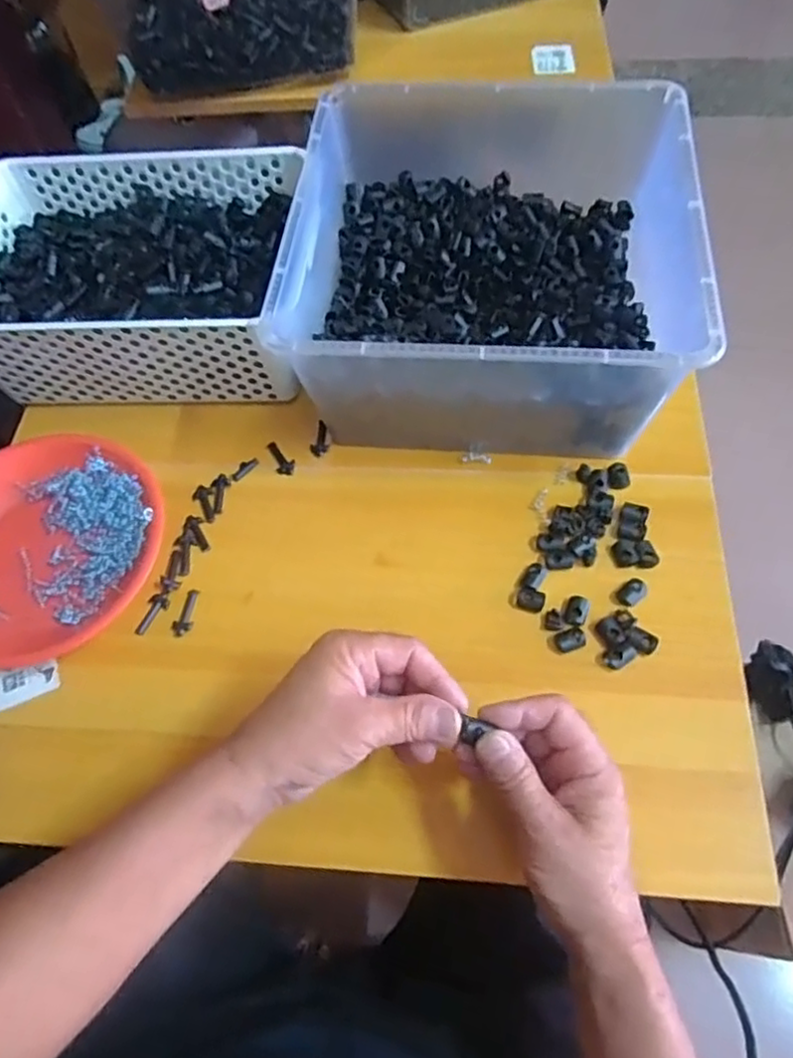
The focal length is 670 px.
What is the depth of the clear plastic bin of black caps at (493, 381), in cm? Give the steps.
Edge pixels: (262, 317), (724, 317)
Actual span ≈ 37.7 cm
Span in the image = 724 - 262 = 462 px
Distance from the camera = focal length · actual span / span in the image = 670 · 37.7 / 462 = 54.7 cm
